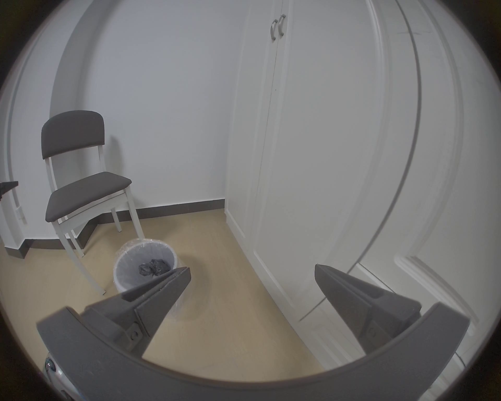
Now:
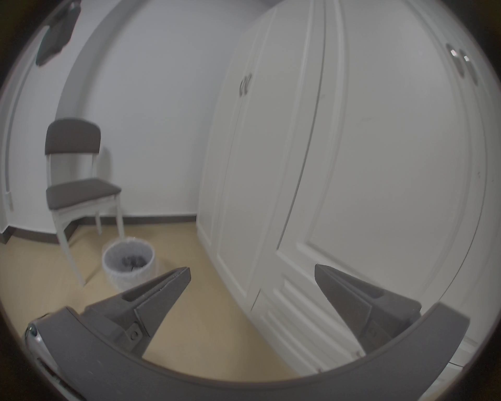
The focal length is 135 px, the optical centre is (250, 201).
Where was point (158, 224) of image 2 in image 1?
[182, 214]
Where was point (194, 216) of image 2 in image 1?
[222, 201]
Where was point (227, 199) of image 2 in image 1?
[267, 182]
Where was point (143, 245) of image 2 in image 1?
[163, 247]
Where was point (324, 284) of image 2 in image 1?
on the gripper
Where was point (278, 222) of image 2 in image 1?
[367, 222]
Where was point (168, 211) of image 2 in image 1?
[192, 198]
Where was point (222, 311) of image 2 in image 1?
[261, 318]
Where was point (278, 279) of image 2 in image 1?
hidden
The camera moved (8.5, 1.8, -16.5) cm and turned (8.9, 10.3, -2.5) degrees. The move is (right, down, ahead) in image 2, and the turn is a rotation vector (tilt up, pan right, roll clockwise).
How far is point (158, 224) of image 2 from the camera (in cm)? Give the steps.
Match in image 1: (182, 214)
Lens distortion: too large to triangulate
Estimated depth ≈ 105.6 cm
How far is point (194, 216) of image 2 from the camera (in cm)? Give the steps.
Match in image 1: (222, 201)
Lens distortion: small
Corrected for the turn = (222, 201) rotated by (-8.9, -10.3, 2.5) degrees = (194, 221)
Disparity in y = 221 − 216 = 5 px, too small to triangulate
Estimated depth ≈ 124.2 cm
